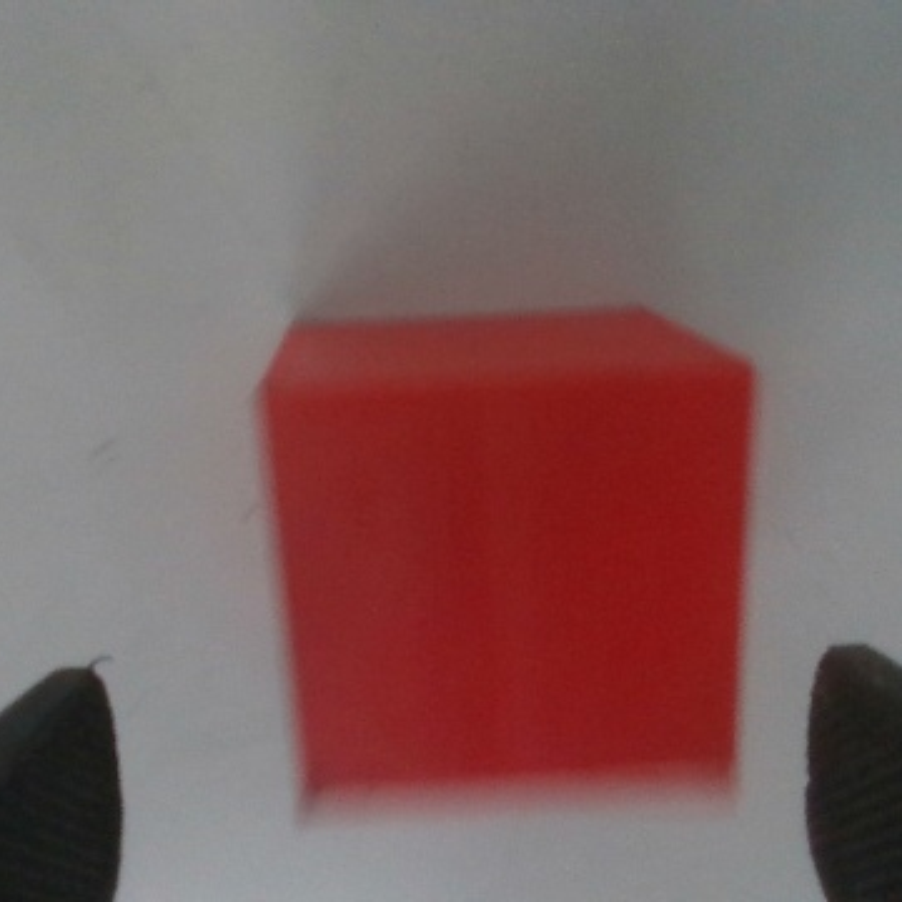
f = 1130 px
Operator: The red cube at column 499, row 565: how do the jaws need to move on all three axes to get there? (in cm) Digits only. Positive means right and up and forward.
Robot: +0.4, +0.7, +2.4
